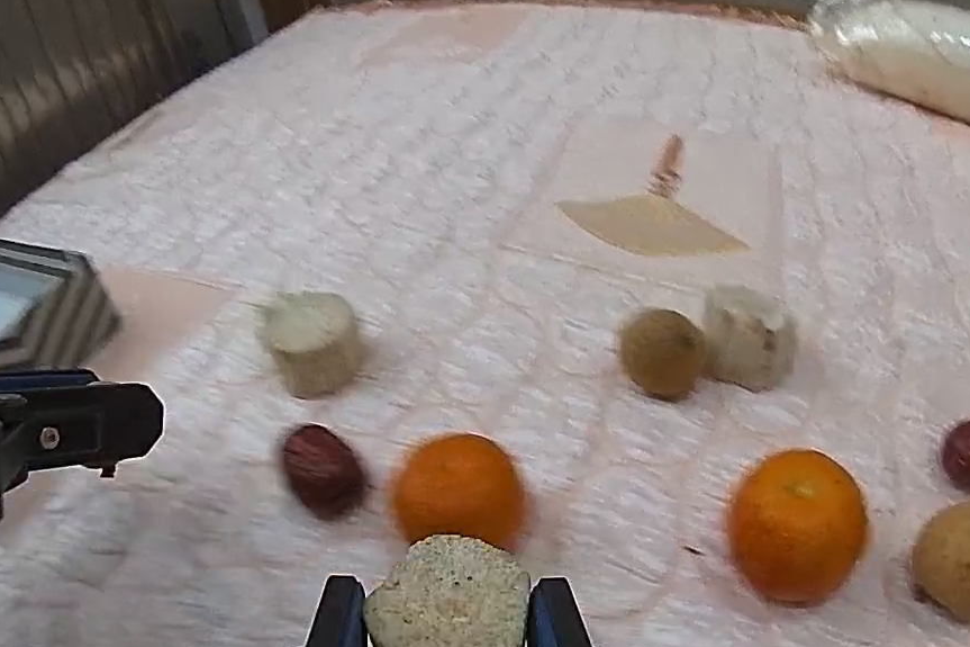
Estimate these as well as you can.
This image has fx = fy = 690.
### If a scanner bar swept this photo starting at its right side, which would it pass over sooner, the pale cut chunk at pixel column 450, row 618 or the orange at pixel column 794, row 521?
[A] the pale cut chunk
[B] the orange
B

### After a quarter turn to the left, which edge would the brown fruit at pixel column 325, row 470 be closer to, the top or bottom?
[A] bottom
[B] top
A

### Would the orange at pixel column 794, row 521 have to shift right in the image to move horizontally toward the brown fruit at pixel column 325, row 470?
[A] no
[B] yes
A

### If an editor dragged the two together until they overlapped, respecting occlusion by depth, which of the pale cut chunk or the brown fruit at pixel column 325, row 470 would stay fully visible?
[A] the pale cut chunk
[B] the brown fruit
A

